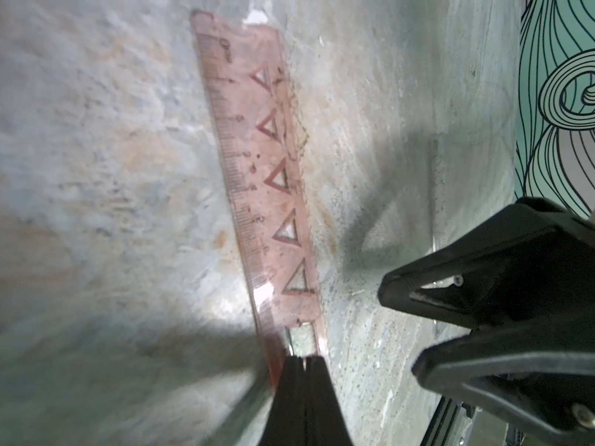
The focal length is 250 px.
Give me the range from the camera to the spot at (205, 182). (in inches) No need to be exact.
3 inches
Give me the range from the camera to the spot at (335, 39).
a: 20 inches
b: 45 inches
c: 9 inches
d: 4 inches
d
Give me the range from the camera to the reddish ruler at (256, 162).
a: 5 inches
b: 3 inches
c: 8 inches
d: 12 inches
b
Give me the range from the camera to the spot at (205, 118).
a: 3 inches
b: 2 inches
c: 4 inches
a
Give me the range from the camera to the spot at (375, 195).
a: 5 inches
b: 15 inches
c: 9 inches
a
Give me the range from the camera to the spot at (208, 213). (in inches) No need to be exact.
3 inches
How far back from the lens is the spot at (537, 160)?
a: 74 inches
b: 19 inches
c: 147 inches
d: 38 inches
b
